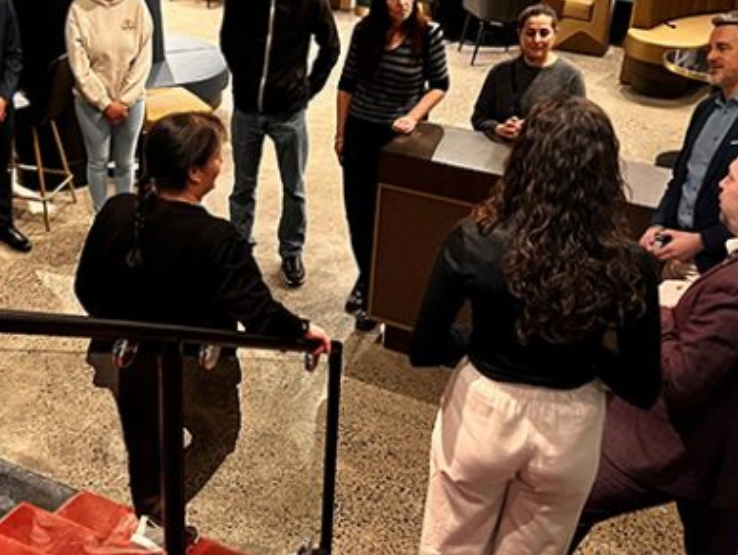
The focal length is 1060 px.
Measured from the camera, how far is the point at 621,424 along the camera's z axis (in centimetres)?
332

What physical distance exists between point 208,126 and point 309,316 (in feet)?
9.00

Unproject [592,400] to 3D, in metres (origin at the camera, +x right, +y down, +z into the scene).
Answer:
(0.52, 0.29, 2.59)

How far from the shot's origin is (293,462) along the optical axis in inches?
139

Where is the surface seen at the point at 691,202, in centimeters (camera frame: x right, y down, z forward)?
(123, -29, 426)

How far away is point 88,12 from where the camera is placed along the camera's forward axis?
18.3 feet

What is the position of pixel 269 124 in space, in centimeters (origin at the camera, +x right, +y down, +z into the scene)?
(-52, -80, 551)

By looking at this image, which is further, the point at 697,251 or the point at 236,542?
the point at 697,251

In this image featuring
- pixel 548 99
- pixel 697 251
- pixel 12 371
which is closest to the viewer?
pixel 548 99

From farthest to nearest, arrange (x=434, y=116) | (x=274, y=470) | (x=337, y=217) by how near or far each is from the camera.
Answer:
1. (x=434, y=116)
2. (x=337, y=217)
3. (x=274, y=470)

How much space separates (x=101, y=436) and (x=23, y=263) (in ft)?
10.1

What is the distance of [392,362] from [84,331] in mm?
3098

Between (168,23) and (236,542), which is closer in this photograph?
(236,542)

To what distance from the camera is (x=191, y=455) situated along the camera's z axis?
2856mm

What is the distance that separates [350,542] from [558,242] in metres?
2.04

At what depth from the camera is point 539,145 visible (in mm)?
2383

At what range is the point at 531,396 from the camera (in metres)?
2.55

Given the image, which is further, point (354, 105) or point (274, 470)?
point (354, 105)

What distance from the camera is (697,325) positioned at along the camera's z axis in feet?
9.89

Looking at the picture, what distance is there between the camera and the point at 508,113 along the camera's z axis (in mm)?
4820

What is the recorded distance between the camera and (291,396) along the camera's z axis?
11.3 feet

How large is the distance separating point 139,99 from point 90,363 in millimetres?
3526

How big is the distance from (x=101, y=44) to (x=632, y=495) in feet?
12.3
